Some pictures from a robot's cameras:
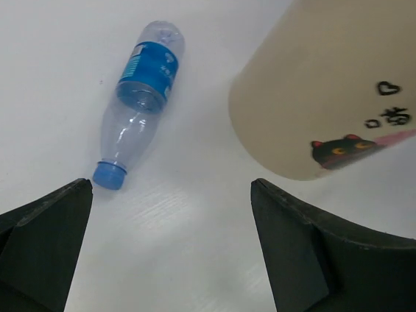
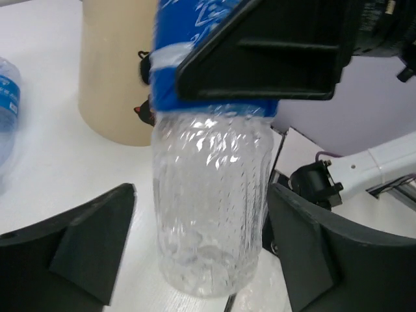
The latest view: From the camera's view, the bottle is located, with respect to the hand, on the left.
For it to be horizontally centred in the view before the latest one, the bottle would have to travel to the right.
